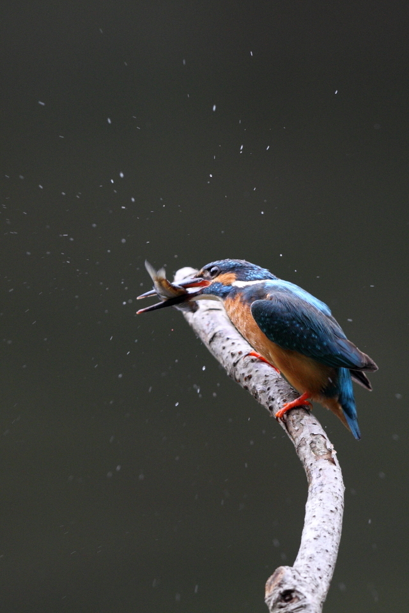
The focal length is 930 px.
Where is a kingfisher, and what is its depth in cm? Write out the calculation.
Location: (284, 332)
Opposite edges: (149, 271), (370, 389)
Apparent size = √((370 − 149)² + (389 − 271)²) = 251 px
Real size ≈ 13.0 cm
Distance = focal length × real size / apparent size = 930 × 13.0 / 251 = 48.2 cm
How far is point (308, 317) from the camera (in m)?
0.479
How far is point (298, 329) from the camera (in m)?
0.474
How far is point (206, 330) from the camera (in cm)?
54.8
